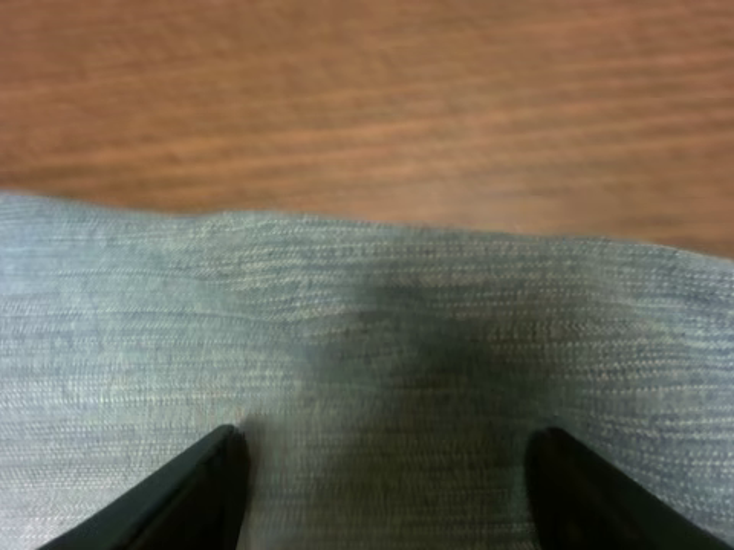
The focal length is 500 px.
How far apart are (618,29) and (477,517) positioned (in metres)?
0.113

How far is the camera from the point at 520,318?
99 mm

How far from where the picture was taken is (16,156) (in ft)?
0.416

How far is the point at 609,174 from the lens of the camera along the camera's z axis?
0.108 metres

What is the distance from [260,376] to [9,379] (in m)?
0.060

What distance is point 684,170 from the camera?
0.349 feet

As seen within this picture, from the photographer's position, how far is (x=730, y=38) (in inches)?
4.35

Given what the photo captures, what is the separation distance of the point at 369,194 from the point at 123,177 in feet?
0.198

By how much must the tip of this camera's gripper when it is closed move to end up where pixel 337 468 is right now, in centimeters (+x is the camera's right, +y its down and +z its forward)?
(-1.0, 0.4, 0.4)

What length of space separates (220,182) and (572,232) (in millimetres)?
82

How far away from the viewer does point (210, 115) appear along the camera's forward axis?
12.3cm

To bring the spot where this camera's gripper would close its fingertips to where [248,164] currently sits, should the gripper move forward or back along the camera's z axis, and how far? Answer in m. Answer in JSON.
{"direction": "forward", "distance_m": 0.024}

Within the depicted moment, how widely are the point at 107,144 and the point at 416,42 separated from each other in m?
0.080

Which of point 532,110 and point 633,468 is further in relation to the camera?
point 532,110

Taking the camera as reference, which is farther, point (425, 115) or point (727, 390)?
point (425, 115)

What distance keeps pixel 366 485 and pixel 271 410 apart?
0.025m

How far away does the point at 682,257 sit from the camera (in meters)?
0.099

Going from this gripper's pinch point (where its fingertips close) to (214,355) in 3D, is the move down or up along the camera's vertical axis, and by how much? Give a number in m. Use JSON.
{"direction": "up", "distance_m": 0.017}

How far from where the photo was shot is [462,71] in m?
0.117

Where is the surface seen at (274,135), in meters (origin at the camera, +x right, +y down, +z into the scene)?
(-0.022, -0.034, 0.120)

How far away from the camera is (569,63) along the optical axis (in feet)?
0.374

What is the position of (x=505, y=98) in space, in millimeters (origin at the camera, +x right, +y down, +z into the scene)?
(32, -41, 114)

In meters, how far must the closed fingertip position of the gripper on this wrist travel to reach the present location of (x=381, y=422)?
0.007

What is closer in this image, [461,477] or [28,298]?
[461,477]

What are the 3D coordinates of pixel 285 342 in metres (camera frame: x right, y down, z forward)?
(-0.017, 0.014, 0.106)
